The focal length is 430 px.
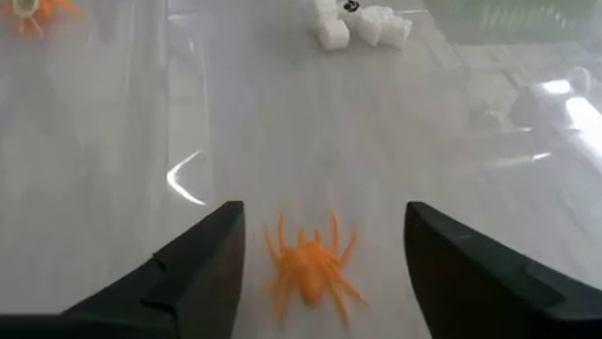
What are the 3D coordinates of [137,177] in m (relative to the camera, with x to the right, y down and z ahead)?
(-0.051, 0.002, 0.135)

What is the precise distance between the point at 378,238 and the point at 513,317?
0.202ft

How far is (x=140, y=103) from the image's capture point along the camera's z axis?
0.16 metres

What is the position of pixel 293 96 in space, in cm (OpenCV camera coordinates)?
(-0.3, -2.8, 16.5)

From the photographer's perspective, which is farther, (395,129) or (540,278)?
(395,129)

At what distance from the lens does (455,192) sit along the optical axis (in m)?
0.14

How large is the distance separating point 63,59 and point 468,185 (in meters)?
0.16

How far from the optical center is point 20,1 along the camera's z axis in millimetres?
177

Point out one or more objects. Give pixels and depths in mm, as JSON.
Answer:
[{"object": "orange spider", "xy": [312, 267], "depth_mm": 119}]

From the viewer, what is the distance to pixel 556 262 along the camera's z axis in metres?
0.13

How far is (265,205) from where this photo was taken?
13.2cm

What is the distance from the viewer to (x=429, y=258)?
3.64 inches

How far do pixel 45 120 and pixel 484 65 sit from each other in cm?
17.6

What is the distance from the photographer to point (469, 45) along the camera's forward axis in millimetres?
197

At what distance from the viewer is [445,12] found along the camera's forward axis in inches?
8.50

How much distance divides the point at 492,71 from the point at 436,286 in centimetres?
12.9

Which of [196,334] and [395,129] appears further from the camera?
[395,129]

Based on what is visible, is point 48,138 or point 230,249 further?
point 48,138
